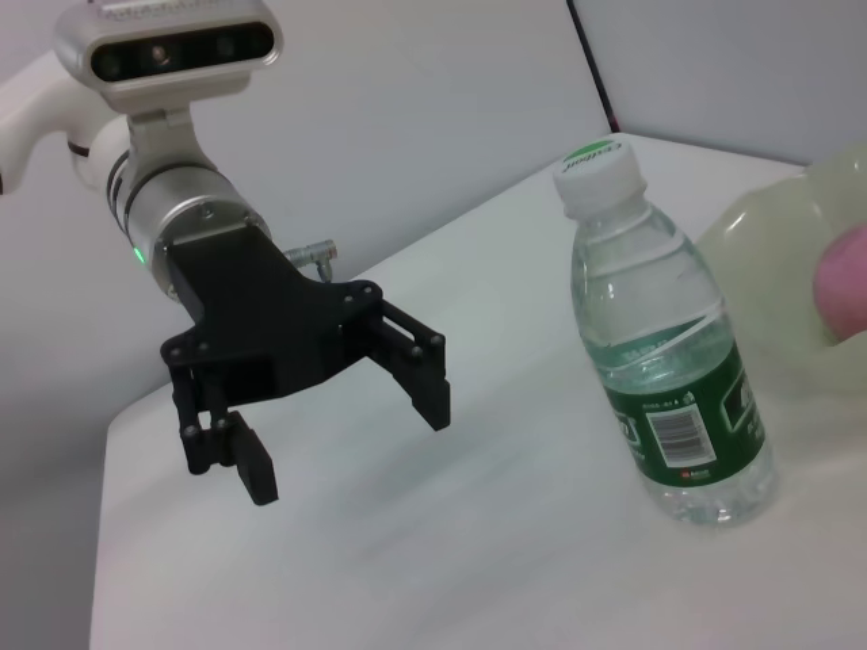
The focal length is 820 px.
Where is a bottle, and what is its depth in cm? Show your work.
Pixel: (654, 328)
Endpoints: (592, 362), (724, 308)
Apparent span = √((724 - 592)² + (362 - 308)²) = 143 px
Real span ≈ 5.7 cm
Depth = focal length · real span / apparent span = 820 · 5.7 / 143 = 32.7 cm
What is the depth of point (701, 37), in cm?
67.6
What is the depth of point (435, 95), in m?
0.838
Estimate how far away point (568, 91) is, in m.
0.873
